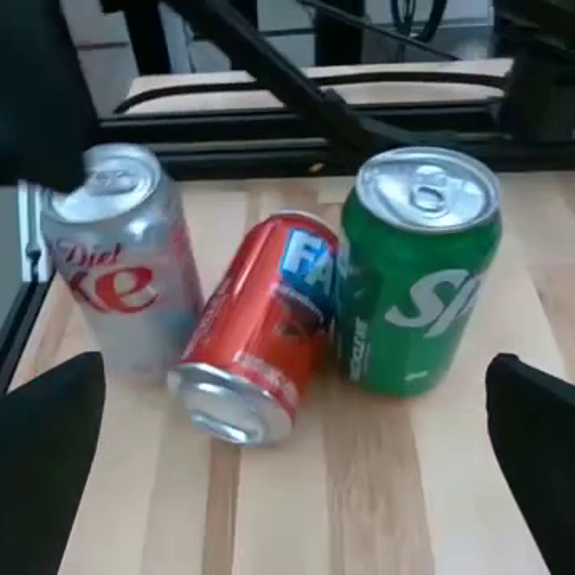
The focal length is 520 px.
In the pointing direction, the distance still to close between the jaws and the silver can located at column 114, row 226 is 11.2 cm.
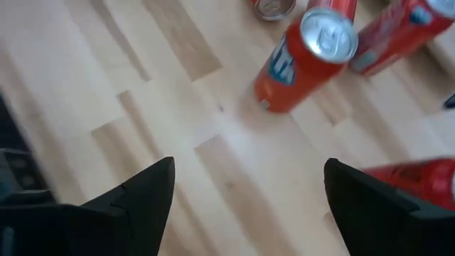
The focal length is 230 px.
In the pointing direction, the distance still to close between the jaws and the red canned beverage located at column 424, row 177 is 7.4 cm.
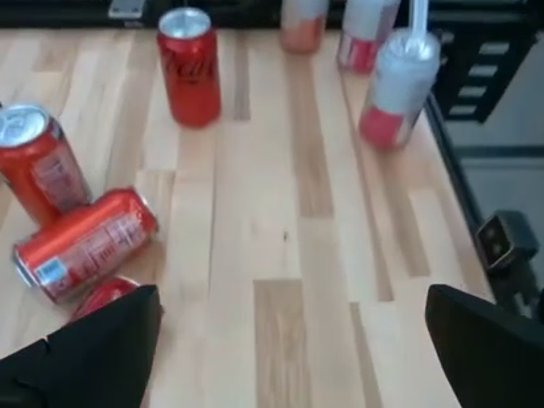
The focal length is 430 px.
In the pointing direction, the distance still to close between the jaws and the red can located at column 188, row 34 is 38.8 cm.
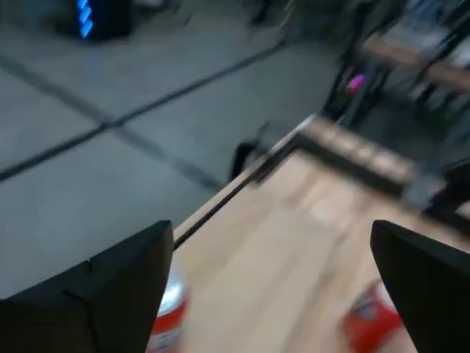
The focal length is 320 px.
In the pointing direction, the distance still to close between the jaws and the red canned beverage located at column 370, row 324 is 21.5 cm.
